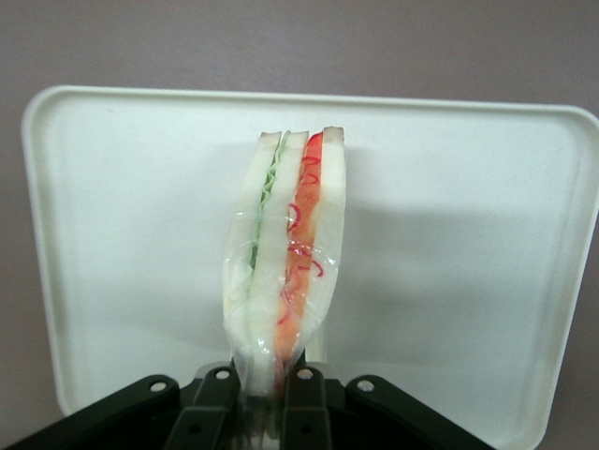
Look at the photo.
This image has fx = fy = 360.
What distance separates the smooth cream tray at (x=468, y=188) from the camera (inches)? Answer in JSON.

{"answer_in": 9.6}

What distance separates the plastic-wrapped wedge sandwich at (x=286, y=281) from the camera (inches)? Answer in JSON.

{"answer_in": 5.3}

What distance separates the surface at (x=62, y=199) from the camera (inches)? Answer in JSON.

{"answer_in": 10.2}

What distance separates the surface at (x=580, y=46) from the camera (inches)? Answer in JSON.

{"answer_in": 8.8}

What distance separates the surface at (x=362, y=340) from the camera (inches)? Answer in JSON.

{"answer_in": 10.7}

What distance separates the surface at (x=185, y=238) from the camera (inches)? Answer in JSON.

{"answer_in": 10.3}

